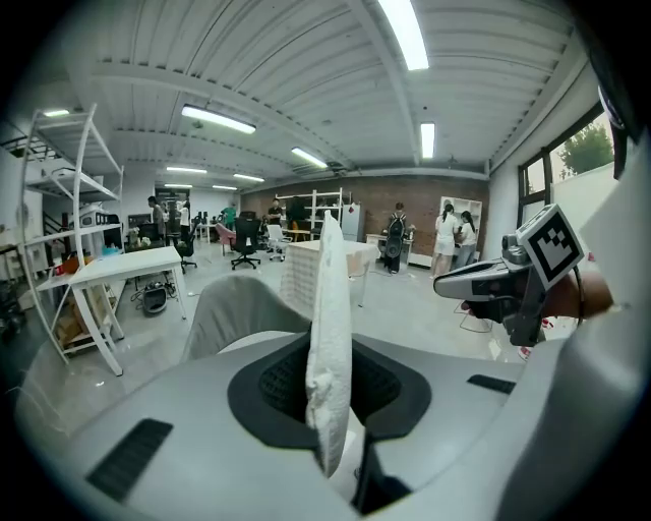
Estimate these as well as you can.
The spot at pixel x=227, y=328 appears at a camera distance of 530 mm.
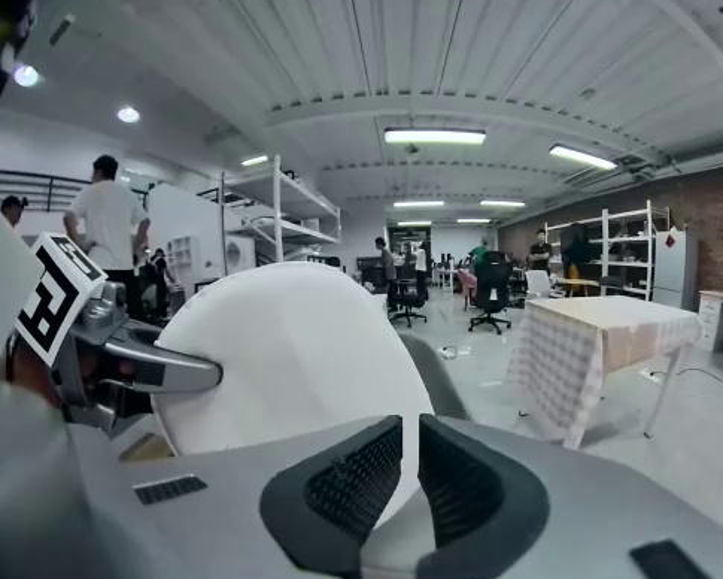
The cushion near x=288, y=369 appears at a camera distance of 205 mm.
